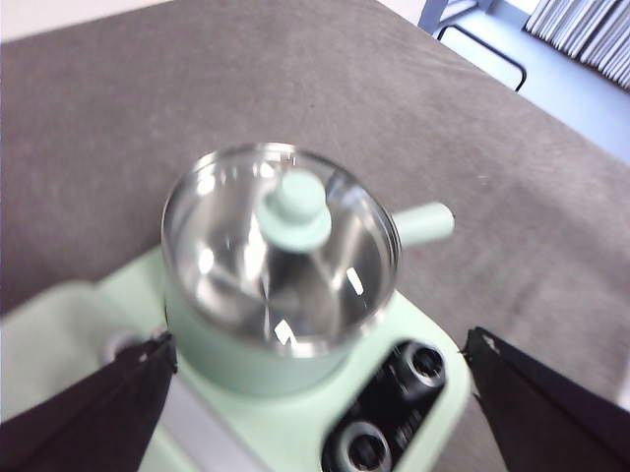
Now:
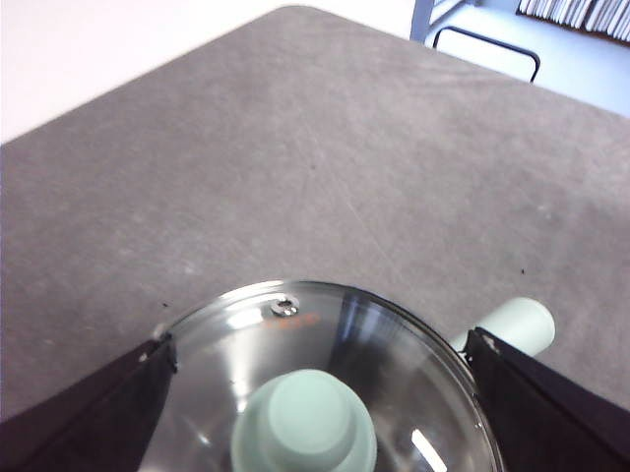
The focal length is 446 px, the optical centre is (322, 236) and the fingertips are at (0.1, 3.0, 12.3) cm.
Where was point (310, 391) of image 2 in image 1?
[305, 184]
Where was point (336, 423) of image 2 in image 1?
[315, 201]
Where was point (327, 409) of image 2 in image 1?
[312, 193]
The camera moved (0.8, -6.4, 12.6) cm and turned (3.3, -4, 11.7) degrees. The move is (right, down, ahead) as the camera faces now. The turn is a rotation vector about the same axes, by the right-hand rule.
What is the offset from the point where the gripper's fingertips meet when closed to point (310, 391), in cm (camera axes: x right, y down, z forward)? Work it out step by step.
In image 1: (305, 184)
Lens distortion: small
With the camera's turn undone = (305, 184) rotated by (-3.3, 4, -11.7) degrees = (328, 211)
Disparity in y = 211 - 391 = -180 px
Pixels from centre = 211 - 236 = -25 px
Depth = (focal length * move down - pixels from centre * move ahead) / disparity = (446 * (-6.4) - (-25) * 12.6) / (-180) = (-2854.4 - (-315)) / (-180) = -2539.4 / (-180) = 14.1 cm
Right of the camera = (x - centre x) * depth / focal length = (310 - 322) * 14.1 / 446 = -0.4 cm
Down from the camera = (y - centre y) * depth / focal length = (391 - 236) * 14.1 / 446 = 4.9 cm
From the fingertips = (right, down, depth) - fingertips = (-0.4, 4.9, 14.1) - (0.1, 3.0, 12.3) = (-0.5, 1.9, 1.8) cm
Between the fingers? no
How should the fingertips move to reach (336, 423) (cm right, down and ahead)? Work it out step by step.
In image 1: (315, 201)
Lens distortion: small
With the camera's turn undone = (315, 201) rotated by (-3.3, 4, -11.7) degrees = (342, 226)
Disparity in y = 226 - 423 = -197 px
Pixels from centre = 226 - 236 = -10 px
Depth = (focal length * move down - pixels from centre * move ahead) / disparity = (446 * (-6.4) - (-10) * 12.6) / (-197) = (-2854.4 - (-126)) / (-197) = -2728.4 / (-197) = 13.8 cm
Right of the camera = (x - centre x) * depth / focal length = (336 - 322) * 13.8 / 446 = 0.4 cm
Down from the camera = (y - centre y) * depth / focal length = (423 - 236) * 13.8 / 446 = 5.8 cm
From the fingertips = (right, down, depth) - fingertips = (0.4, 5.8, 13.8) - (0.1, 3.0, 12.3) = (0.3, 2.8, 1.5) cm
Between the fingers? no
